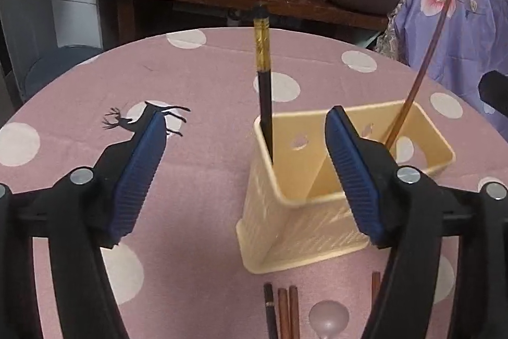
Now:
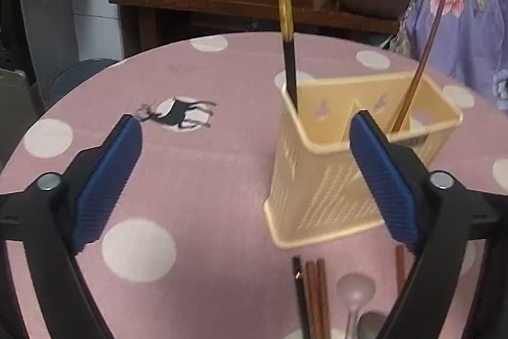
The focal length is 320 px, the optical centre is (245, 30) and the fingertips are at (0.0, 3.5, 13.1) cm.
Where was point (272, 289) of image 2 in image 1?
[242, 315]
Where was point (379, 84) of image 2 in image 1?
[365, 113]
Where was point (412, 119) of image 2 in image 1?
[400, 146]
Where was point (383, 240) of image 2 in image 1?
[358, 268]
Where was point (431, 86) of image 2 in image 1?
[424, 115]
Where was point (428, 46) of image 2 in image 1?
[425, 65]
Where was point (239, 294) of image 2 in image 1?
[208, 320]
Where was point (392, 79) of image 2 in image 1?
[380, 106]
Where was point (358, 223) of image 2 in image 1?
[333, 250]
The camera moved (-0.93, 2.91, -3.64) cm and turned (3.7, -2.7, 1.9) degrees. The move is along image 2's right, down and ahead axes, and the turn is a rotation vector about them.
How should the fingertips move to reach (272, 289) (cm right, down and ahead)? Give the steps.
Match in image 1: (242, 315)
Lens distortion: too large to triangulate
Depth by eye ≈ 21.2 cm
Right of the camera ≈ 2.4 cm
Down from the camera ≈ 22.6 cm
From the fingertips = (right, down, depth) - fingertips = (2.4, 22.6, 21.2) - (0.0, 3.5, 13.1) = (2.4, 19.1, 8.1) cm
Is that point where the fingertips would close? no
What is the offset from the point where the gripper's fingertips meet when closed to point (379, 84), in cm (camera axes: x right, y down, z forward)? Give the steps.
Match in image 1: (365, 113)
Lens distortion: significant, but it mostly cancels in the depth
Without the rotation = (365, 113) rotated by (-3.7, 2.7, -1.9) degrees = (388, 133)
Parallax in y = 133 - 84 = 49 px
Pixels from centre = 133 - 30 = 103 px
Depth = (focal length · move down - pixels from centre · move ahead) / parallax = (320 · 2.91 - 103 · (-3.64)) / 49 = (931.2 - (-374.92)) / 49 = 1306.12 / 49 = 26.7 cm
Right of the camera ≈ 12.0 cm
Down from the camera ≈ 4.9 cm
From the fingertips = (right, down, depth) - fingertips = (12.0, 4.9, 26.7) - (0.0, 3.5, 13.1) = (12.0, 1.4, 13.6) cm
Is that point where the fingertips would close? no
